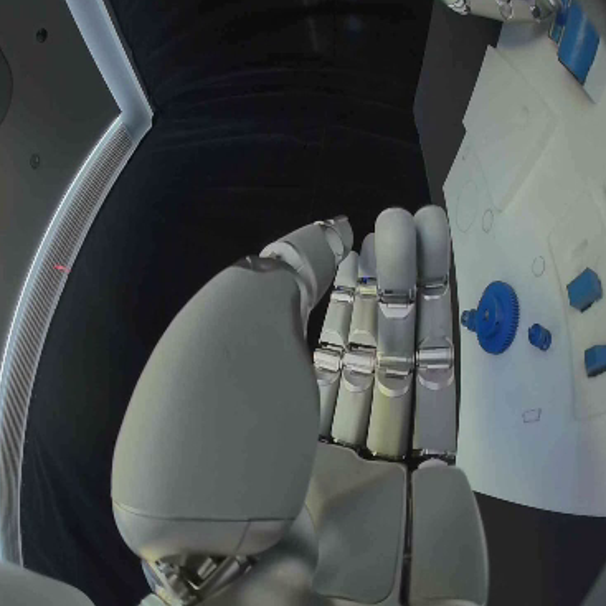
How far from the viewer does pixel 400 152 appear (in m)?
0.750

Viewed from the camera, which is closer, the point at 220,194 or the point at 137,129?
the point at 220,194

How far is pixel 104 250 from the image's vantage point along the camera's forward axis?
0.845 meters

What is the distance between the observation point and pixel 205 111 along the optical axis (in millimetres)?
1052

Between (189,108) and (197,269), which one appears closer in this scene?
(197,269)

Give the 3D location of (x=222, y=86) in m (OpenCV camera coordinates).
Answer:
(-0.461, -1.037, 1.043)

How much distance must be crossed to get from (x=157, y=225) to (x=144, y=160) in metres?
0.571

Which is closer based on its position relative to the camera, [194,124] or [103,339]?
[103,339]

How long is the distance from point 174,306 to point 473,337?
0.790 m

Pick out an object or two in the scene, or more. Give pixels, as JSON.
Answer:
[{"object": "gear", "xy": [499, 311]}]

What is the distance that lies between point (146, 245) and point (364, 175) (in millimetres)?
898

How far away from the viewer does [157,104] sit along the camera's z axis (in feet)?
3.934

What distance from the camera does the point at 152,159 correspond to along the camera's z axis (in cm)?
102.0

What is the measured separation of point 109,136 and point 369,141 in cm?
162.0

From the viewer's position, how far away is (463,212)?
282 millimetres

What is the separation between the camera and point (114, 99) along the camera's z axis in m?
0.969

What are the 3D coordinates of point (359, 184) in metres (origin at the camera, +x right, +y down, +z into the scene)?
(0.197, -0.329, 0.726)

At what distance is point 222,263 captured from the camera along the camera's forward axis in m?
0.704
